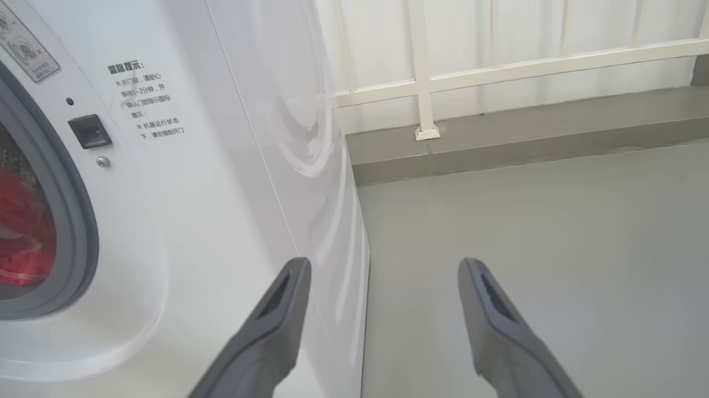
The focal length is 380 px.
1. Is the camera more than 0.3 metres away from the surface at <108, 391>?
Yep
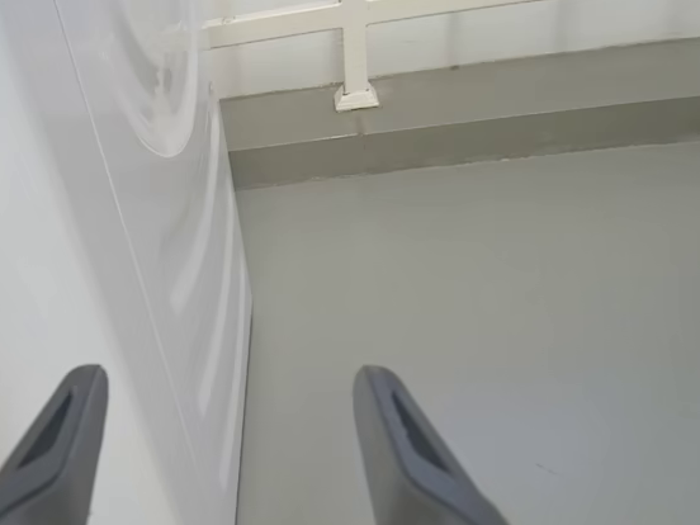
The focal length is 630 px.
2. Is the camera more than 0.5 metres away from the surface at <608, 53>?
Yep
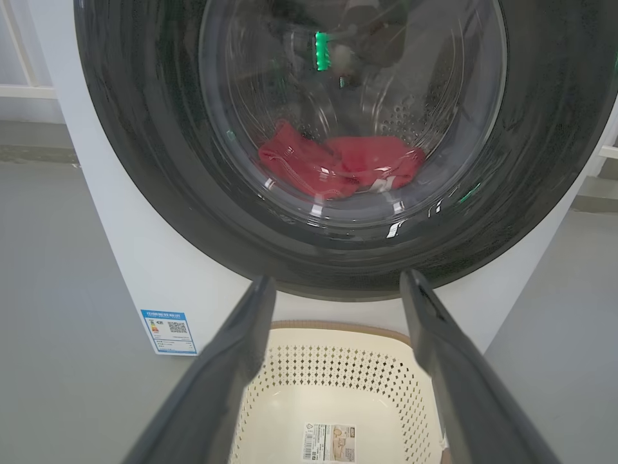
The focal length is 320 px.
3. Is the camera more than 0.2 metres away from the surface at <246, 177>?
Yep
